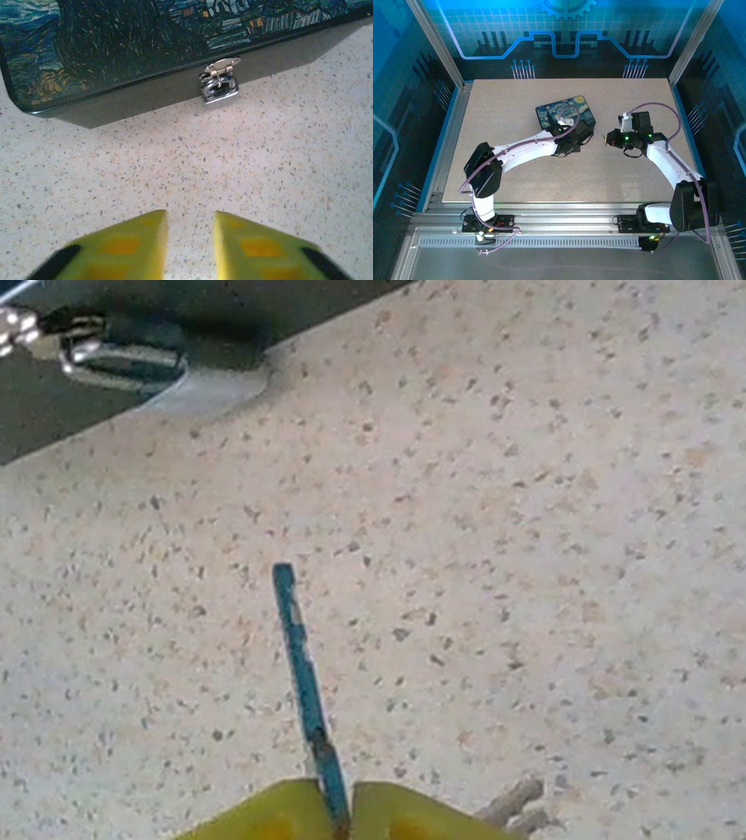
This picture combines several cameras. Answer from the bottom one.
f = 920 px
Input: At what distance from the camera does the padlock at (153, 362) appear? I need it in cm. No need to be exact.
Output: Roughly 23 centimeters.
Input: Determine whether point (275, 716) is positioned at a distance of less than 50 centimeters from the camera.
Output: yes
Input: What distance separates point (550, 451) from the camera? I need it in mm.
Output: Maybe 215 millimeters.
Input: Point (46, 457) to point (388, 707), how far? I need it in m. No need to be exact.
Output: Approximately 0.16 meters.
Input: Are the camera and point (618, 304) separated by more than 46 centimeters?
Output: no
